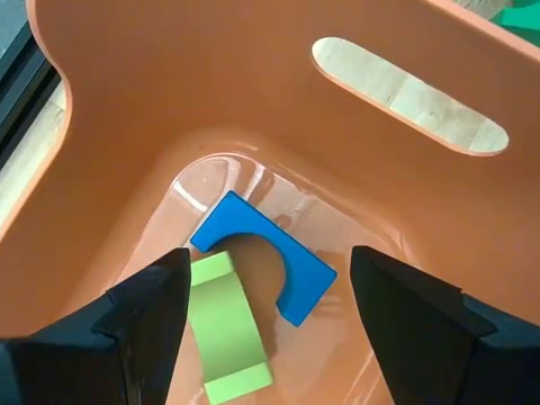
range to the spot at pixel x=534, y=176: 11 centimetres
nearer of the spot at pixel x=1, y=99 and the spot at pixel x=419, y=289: the spot at pixel x=419, y=289
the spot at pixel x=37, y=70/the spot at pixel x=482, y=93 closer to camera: the spot at pixel x=482, y=93
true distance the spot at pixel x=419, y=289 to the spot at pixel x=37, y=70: 19 centimetres
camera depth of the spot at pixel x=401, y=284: 8 centimetres
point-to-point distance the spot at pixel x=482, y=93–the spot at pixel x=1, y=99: 20 centimetres
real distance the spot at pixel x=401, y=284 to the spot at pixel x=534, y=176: 6 centimetres
